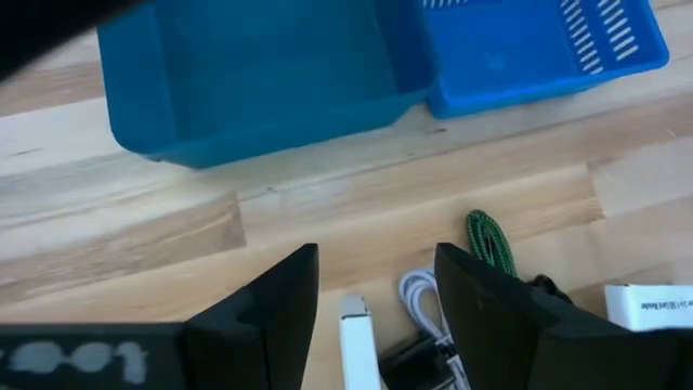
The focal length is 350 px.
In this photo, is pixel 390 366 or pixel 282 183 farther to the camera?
pixel 282 183

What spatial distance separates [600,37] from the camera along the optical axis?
0.257 meters

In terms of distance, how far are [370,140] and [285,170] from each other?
0.067 meters

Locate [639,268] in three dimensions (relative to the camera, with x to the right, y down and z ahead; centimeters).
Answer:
(21.6, 5.2, 25.8)

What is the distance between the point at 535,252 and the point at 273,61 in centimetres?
24.2

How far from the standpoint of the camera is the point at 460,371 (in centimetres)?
22.1

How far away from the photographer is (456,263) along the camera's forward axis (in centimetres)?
9.0

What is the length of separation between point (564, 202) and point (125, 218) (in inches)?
12.58

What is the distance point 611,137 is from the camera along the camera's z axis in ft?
0.900

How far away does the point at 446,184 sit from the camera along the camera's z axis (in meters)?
0.259

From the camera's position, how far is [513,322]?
0.066 meters

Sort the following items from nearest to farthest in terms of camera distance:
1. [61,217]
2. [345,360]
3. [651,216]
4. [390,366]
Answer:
[345,360] → [390,366] → [61,217] → [651,216]

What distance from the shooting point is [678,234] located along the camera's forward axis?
26.4 centimetres

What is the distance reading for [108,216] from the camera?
24.2 centimetres

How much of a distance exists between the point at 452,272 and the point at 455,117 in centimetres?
20.1

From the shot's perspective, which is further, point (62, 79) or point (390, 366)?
point (62, 79)

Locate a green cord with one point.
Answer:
(484, 237)

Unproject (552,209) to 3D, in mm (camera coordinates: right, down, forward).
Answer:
(153, 8, 261)

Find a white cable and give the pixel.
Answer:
(417, 298)
